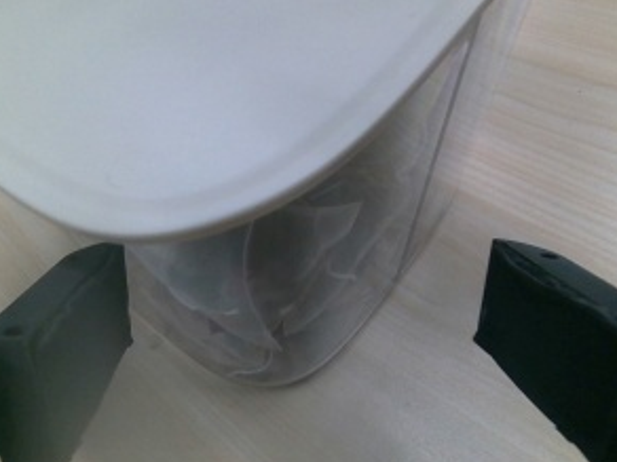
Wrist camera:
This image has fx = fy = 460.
Q: distance camera the spot at pixel 17,171
[millimetres]
A: 79 mm
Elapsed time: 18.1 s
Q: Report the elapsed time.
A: The elapsed time is 18.1 s.
Q: Which is farther from the spot the photo was taken from, the spot at pixel 151,334 or the lidded tub at 313,290?
A: the spot at pixel 151,334
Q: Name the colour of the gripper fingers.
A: Black
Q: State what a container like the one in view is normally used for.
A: Storing things
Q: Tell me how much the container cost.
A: I can't tell the container's price from a photo.
Q: From where this photo was taken, how far away is the spot at pixel 45,456? [millimetres]
A: 64 mm
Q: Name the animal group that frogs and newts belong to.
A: Frogs and newts are amphibians.
Q: Let me know the depth of the spot at pixel 326,161. [millimetres]
A: 74 mm
